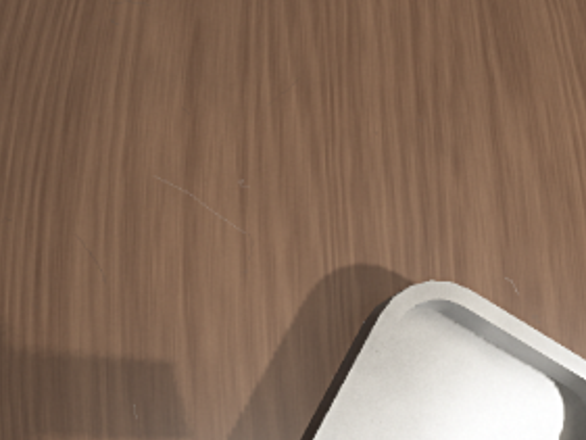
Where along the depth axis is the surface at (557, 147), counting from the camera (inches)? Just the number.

9.5

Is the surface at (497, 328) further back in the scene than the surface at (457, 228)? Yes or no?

no

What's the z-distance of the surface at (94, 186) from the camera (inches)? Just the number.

8.5

